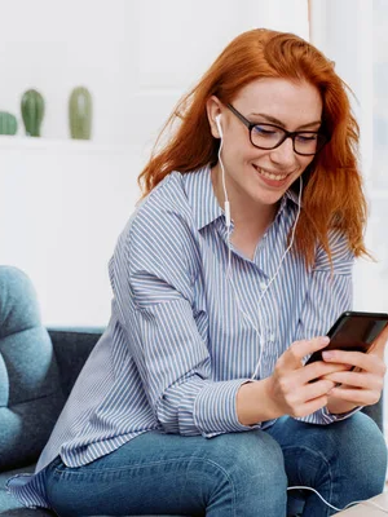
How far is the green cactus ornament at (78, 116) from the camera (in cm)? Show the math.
Edges: (80, 86), (80, 140)
Actual size ≈ 19.2 cm
Apparent size = 140 - 86 = 54 px
Focal length ≈ 1070 px
Distance = focal length × actual size / apparent size = 1070 × 19.2 / 54 = 380.4 cm
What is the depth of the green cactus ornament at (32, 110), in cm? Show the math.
Edges: (32, 88), (32, 137)
Actual size ≈ 16.7 cm
Apparent size = 137 - 88 = 49 px
Distance = focal length × actual size / apparent size = 1070 × 16.7 / 49 = 364.7 cm
